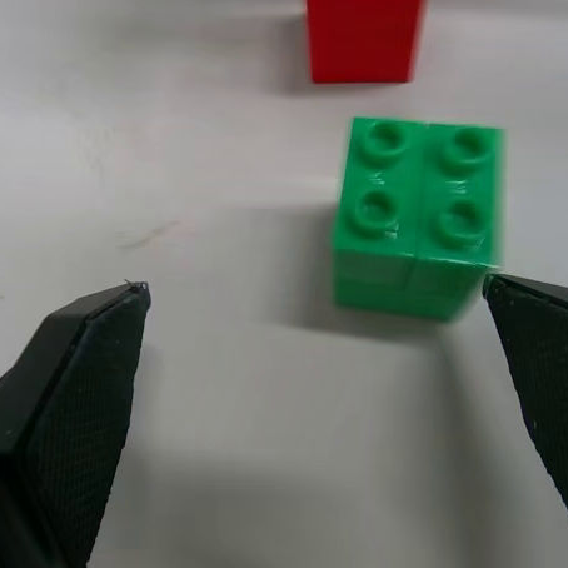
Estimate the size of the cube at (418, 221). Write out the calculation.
Real size ≈ 4.5 cm
Opposite edges: (410, 315), (427, 122)
Apparent size = √((427 − 410)² + (315 − 122)²) = 194 px
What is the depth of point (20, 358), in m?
0.067
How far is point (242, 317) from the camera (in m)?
0.130
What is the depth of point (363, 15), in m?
0.129
